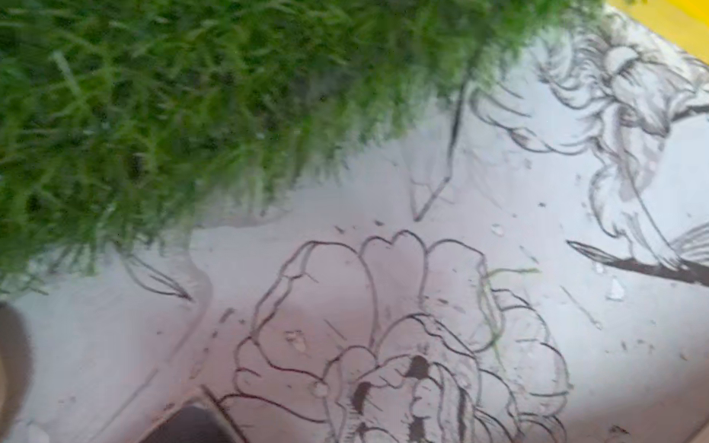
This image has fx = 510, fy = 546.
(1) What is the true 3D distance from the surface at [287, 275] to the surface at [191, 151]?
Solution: 4.3 cm
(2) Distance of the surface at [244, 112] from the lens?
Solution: 11.9 cm
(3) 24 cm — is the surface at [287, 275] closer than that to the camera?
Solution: yes
